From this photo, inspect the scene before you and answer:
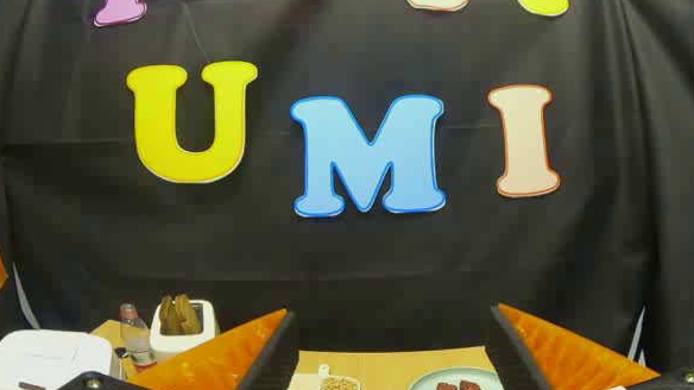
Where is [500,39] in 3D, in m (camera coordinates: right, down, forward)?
(0.401, -0.459, 0.878)

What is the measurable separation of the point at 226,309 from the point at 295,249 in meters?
0.261

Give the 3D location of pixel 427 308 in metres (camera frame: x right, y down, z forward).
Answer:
(0.189, 0.320, 0.897)

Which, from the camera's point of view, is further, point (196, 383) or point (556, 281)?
point (556, 281)

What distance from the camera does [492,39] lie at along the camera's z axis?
0.877 metres

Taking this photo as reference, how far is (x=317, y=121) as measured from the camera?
87.4 cm

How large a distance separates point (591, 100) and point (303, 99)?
76.8 cm

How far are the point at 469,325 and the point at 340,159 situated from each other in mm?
569

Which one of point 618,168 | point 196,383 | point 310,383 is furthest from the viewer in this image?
point 618,168

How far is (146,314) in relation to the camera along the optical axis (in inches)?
35.28

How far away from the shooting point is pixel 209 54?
0.852 m

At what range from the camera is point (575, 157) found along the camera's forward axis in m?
0.869

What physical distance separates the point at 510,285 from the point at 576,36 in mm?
818

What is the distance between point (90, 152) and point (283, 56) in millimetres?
585

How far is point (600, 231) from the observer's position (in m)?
0.841

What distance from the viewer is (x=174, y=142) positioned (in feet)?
2.812

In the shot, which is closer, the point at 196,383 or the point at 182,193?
the point at 196,383

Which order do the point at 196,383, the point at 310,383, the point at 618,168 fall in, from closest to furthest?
the point at 196,383
the point at 310,383
the point at 618,168

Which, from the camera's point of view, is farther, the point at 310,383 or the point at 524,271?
the point at 524,271

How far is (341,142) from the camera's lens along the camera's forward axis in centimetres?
87.8

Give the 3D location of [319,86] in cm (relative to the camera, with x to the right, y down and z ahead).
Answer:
(-6.9, -28.6, 86.8)

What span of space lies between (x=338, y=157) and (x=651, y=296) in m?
0.931

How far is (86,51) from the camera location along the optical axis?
808 millimetres
